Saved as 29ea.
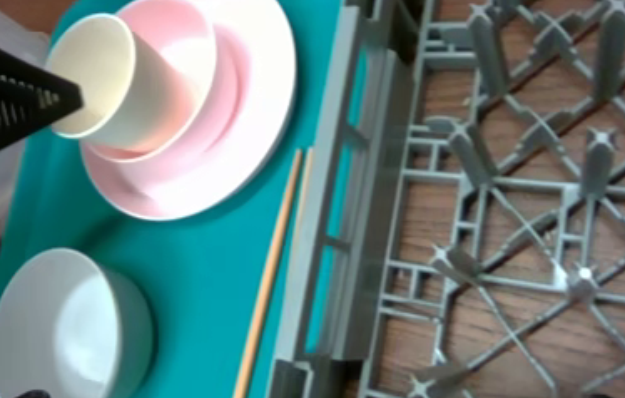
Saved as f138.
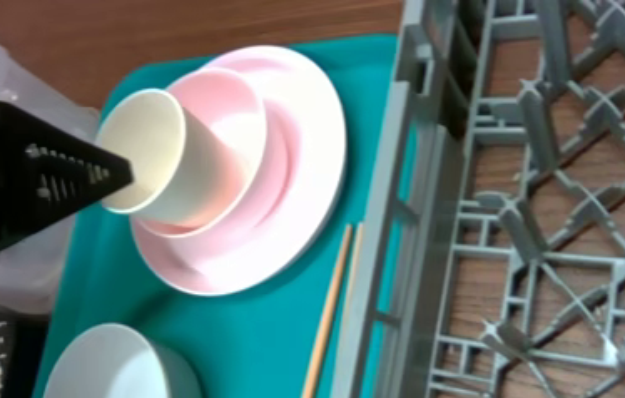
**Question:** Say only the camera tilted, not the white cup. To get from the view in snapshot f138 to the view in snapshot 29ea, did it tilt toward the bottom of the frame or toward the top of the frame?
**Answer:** toward the bottom of the frame

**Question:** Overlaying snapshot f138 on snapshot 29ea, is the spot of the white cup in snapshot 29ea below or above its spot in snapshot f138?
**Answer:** above

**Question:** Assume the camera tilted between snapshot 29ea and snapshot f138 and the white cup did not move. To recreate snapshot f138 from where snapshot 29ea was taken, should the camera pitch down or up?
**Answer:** up

